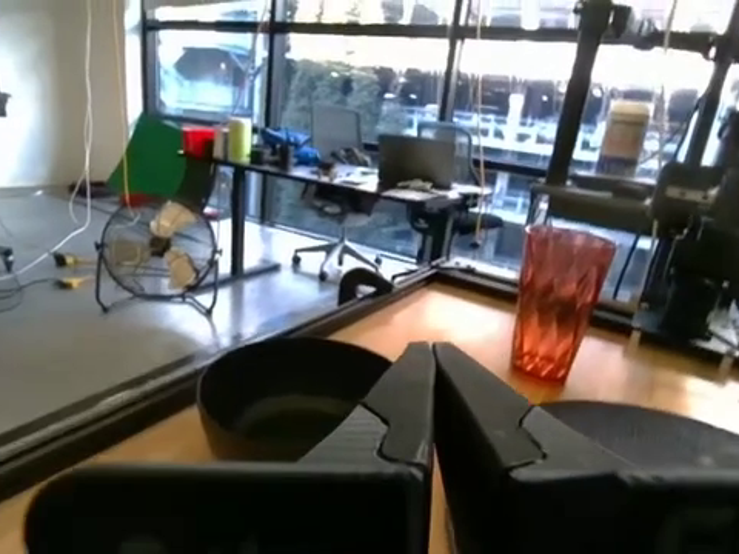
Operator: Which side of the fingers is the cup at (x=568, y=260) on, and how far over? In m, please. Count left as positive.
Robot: -0.187
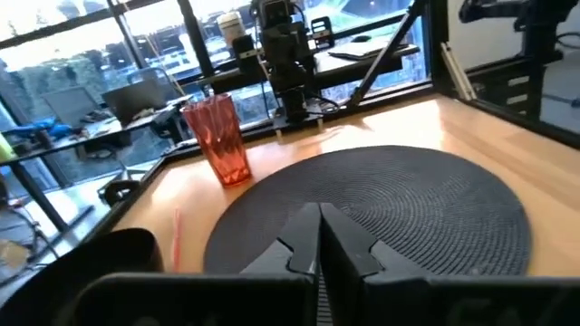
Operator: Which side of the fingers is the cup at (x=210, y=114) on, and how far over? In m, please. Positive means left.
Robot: 0.153
